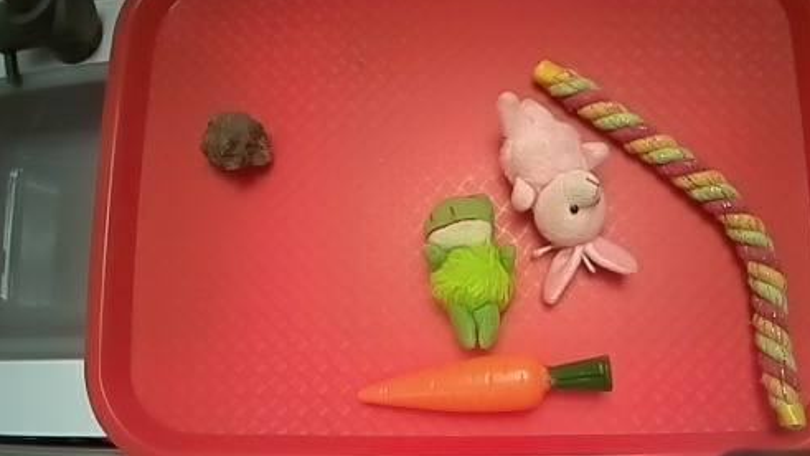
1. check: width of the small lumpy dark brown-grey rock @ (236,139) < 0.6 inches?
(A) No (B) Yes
(A)
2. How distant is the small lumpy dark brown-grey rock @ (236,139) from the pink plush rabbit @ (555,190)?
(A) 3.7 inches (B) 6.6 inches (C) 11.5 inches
(B)
